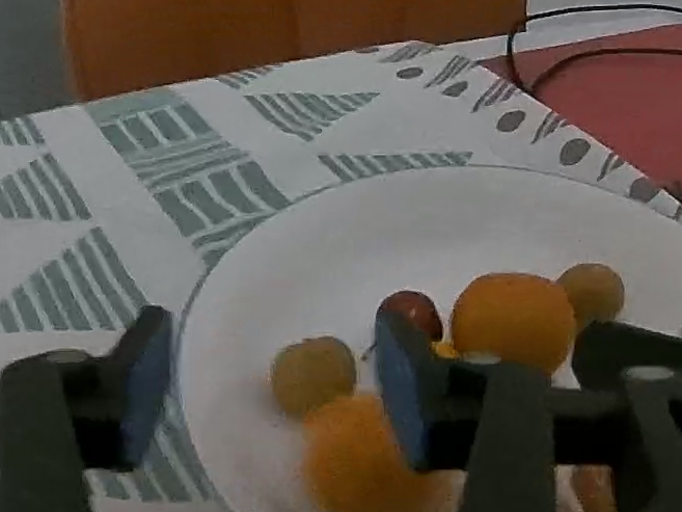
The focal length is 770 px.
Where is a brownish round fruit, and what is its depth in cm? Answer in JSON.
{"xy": [311, 373], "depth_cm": 23.6}
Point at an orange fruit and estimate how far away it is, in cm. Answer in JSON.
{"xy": [513, 317], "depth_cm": 24.1}
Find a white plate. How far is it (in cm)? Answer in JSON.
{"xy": [317, 270], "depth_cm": 28.3}
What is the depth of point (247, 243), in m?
0.276
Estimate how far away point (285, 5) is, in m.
0.760
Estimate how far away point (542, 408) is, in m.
0.087
